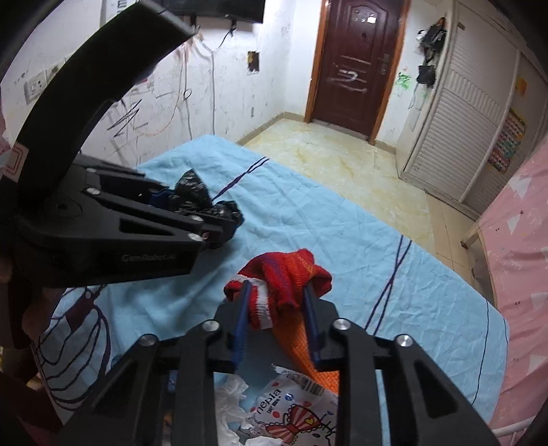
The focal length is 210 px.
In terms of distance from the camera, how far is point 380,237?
0.679 ft

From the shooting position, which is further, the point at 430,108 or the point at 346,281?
the point at 430,108

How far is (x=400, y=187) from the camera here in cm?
163.6

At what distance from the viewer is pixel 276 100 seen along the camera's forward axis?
200.3 cm

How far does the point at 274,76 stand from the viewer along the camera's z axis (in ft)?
5.609

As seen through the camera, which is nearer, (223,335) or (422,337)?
(223,335)

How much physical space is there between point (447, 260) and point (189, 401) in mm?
1703

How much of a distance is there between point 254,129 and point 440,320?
2076 millimetres

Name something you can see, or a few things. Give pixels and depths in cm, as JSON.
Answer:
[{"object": "red striped sock", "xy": [288, 271], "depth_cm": 11.3}, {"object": "printed wrapper", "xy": [291, 412], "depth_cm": 7.6}]

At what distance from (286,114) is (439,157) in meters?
1.830

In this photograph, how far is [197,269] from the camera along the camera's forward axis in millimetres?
166

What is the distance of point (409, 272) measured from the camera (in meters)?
0.182

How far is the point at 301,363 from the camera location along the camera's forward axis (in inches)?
4.17

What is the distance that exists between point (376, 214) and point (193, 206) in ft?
4.741

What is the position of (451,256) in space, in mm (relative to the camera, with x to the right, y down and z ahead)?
(1352, 165, 1182)

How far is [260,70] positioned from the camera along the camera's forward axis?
4.733ft

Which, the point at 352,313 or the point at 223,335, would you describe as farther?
the point at 352,313

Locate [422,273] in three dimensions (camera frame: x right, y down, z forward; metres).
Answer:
(0.157, 0.042, 0.181)
